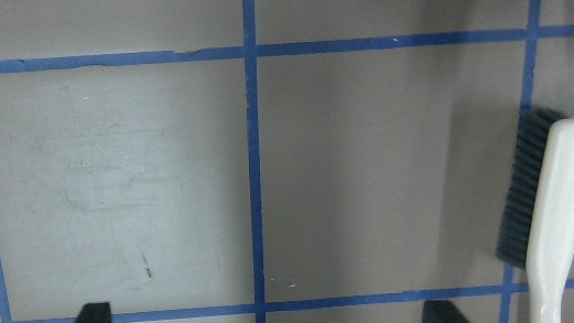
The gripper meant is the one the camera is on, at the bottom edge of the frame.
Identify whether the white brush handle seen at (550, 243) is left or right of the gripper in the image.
Right, no doubt.
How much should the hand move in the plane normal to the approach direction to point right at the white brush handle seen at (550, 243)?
The gripper should go 25 centimeters to the right and 7 centimeters down.
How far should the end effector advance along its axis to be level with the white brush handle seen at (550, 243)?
Around 27 centimeters to go.
